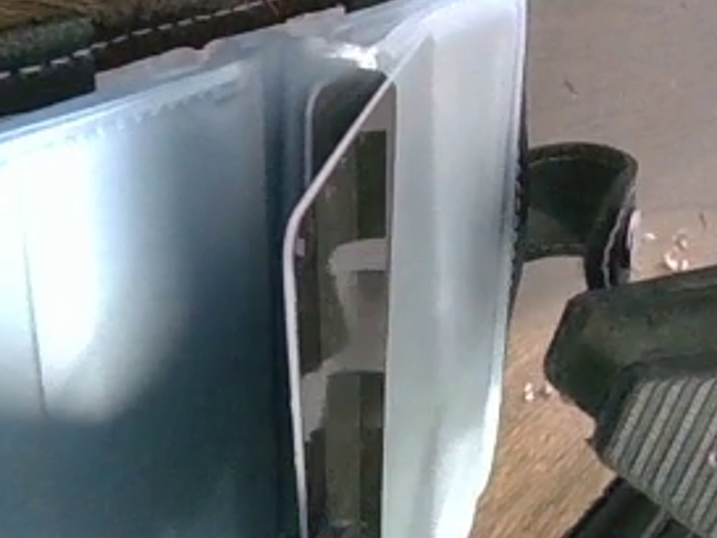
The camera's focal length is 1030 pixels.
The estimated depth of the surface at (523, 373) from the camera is 8.6 inches.
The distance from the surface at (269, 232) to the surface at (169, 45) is 0.8 inches.
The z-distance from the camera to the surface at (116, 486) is 3.5 inches.
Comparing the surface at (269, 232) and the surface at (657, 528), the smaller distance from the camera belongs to the surface at (269, 232).
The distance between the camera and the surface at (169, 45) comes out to 3.7 inches.
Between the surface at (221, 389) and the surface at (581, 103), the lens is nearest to the surface at (221, 389).
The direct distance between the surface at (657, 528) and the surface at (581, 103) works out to 9.0 inches.
